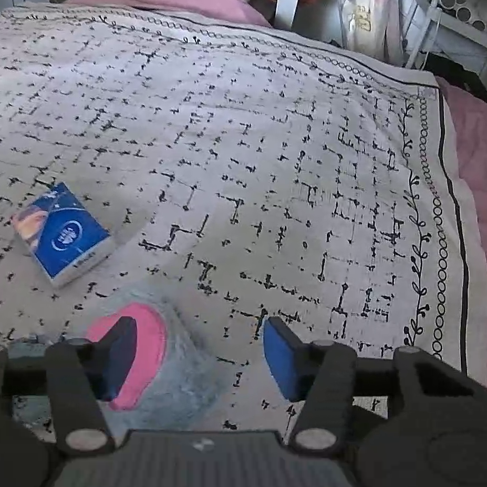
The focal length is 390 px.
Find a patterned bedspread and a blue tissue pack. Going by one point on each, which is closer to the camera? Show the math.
Patterned bedspread: at (262, 171), depth ≈ 34.7 cm
Blue tissue pack: at (61, 233), depth ≈ 26.4 cm
Compare the depths: 26.4 < 34.7
Closer: blue tissue pack
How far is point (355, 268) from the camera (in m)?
0.297
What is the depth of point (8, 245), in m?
0.287
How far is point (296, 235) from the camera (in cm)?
30.8
